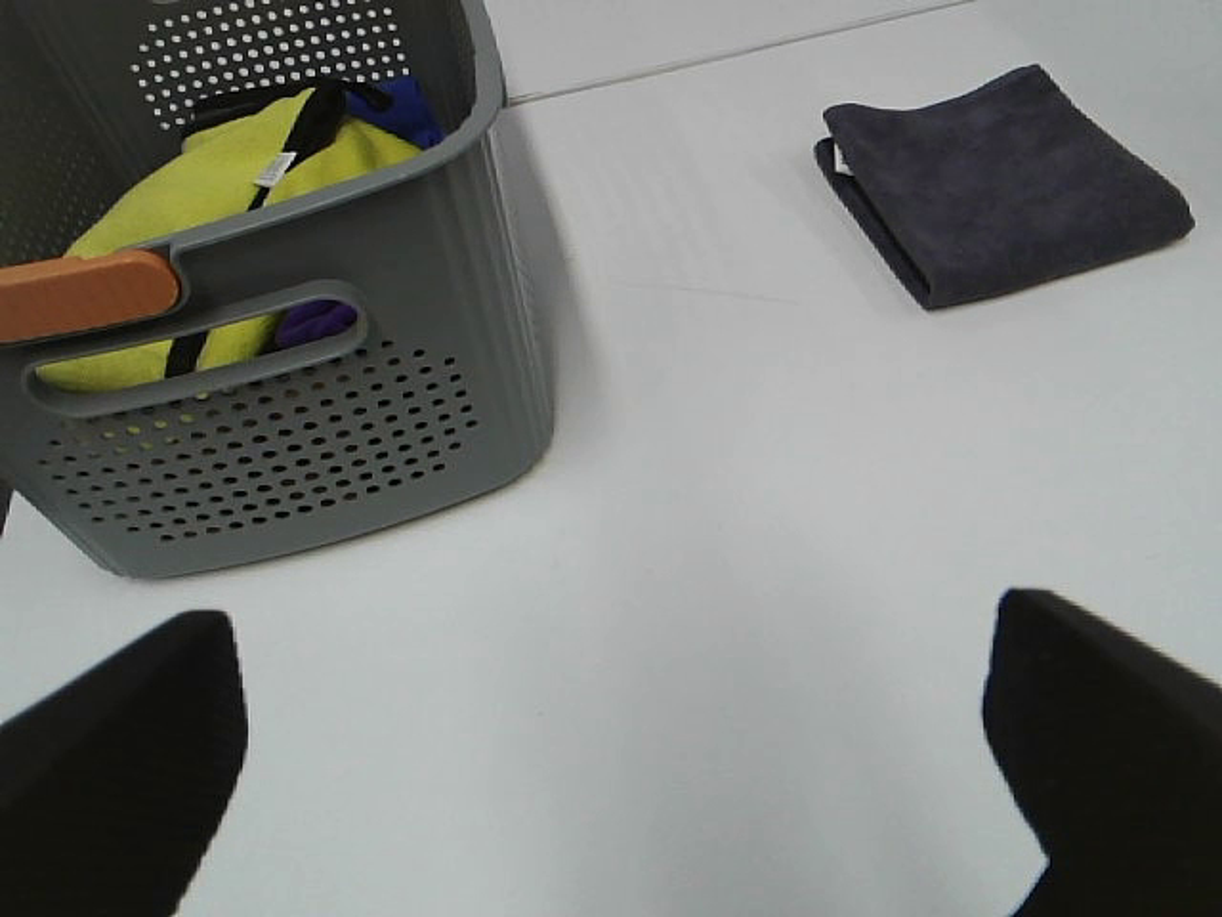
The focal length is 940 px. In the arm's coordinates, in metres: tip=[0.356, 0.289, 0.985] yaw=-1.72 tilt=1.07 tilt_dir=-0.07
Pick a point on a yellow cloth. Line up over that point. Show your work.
Yellow cloth: at (205, 186)
Where the gripper would land: below the image
Error right in the image ≈ -0.214 m
Error up in the image ≈ 0.331 m
Image right, in the arm's axes = (cos(yaw), sin(yaw)) = (cos(-1.72), sin(-1.72)) = (-0.149, -0.989)
Image up, in the arm's axes = (-sin(yaw), cos(yaw)) = (0.989, -0.149)
Move = error right × image right + error up × image up = -0.214 × (-0.149, -0.989) + 0.331 × (0.989, -0.149) = (0.359, 0.162) m
New position = tip + move = (0.356, 0.289) + (0.359, 0.162) = (0.715, 0.451) m
Distance to move = √(0.359² + 0.162²) = 0.394 m
Already lined up (within 0.02 m)? 0.394 ≥ 0.02, so no
